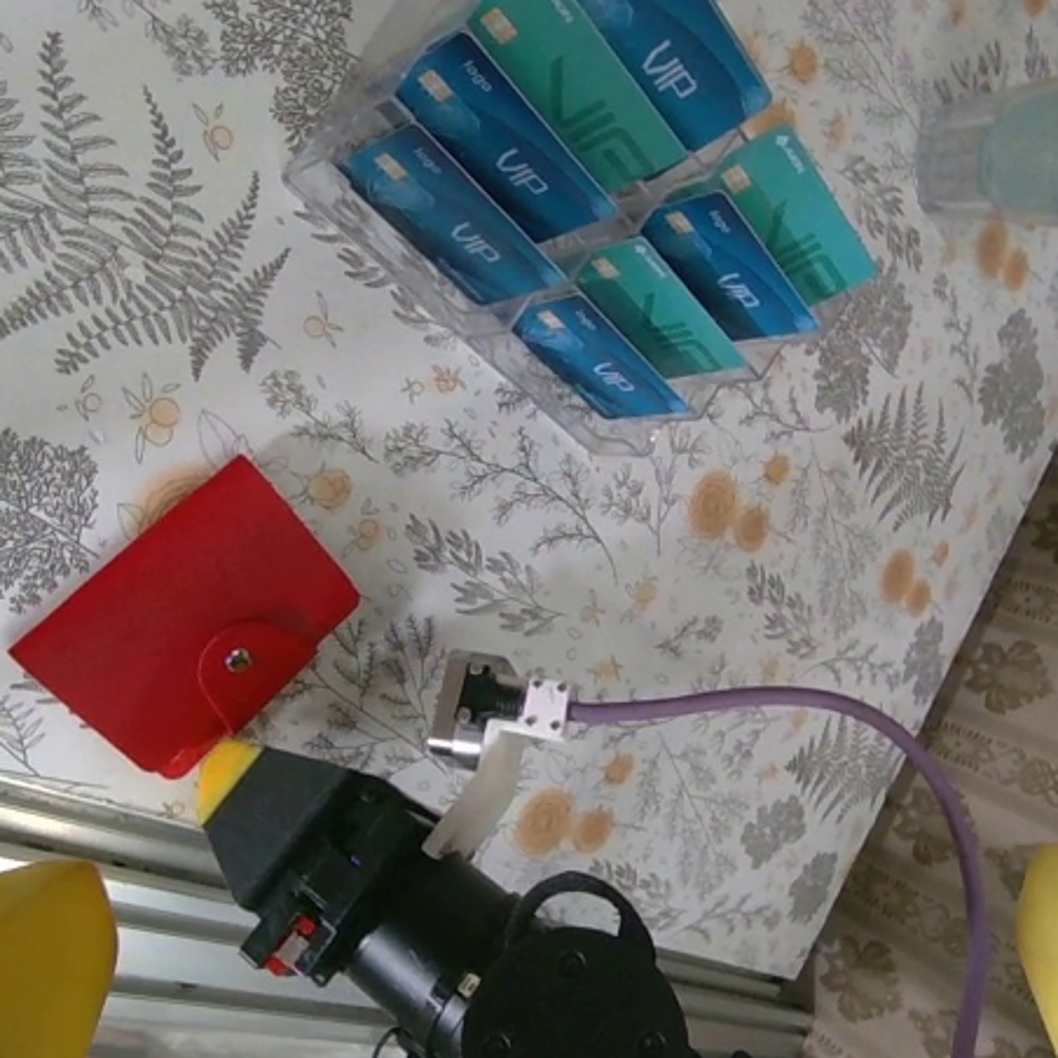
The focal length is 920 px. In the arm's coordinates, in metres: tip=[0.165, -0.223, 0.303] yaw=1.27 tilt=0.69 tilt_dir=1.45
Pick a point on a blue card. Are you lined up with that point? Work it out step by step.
Blue card: at (410, 181)
Where the gripper would land if lowered straight down: (20, 456)
Error right in the picture ≈ 0.140 m
Error up in the picture ≈ 0.088 m
Picture right, in the arm's axes = (cos(yaw), sin(yaw)) = (cos(1.27), sin(1.27)) = (0.296, 0.955)
Picture up, in the arm's axes = (-sin(yaw), cos(yaw)) = (-0.955, 0.296)
Move = error right × picture right + error up × picture up = 0.140 × (0.296, 0.955) + 0.088 × (-0.955, 0.296) = (-0.043, 0.160) m
New position = tip + move = (0.165, -0.223) + (-0.043, 0.160) = (0.122, -0.063) m
Length of the move = √((-0.043)² + 0.160²) = 0.166 m
Lined up (within 0.02 m)? 0.166 ≥ 0.02, so no
